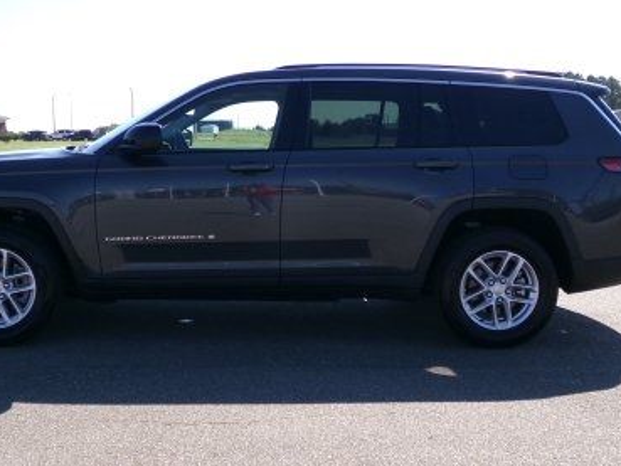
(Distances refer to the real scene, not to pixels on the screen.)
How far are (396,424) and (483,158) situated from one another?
215 centimetres

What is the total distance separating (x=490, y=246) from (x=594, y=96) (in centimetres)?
143

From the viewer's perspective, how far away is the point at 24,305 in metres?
5.47

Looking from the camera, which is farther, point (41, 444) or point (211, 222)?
point (211, 222)

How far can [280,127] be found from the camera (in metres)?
5.48

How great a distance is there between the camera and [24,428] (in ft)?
13.4

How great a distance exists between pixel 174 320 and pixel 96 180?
1.50m

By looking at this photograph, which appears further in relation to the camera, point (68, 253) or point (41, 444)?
point (68, 253)

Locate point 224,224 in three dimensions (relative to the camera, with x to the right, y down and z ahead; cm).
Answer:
(-61, -6, 537)

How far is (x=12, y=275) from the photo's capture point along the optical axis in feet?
17.9

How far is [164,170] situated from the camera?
5.33 meters

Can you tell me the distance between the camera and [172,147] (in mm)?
5462

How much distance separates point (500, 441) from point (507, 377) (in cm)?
105

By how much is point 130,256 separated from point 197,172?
77 cm

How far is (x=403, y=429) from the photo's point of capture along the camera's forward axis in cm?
416

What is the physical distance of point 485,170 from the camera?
547 centimetres

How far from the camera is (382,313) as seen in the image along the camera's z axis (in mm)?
6639

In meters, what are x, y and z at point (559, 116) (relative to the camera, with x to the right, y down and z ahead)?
(1.81, -0.85, 5.61)

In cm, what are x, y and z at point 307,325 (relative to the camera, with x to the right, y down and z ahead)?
(-3, 74, 620)

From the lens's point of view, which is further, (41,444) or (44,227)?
(44,227)

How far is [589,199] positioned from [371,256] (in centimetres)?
161
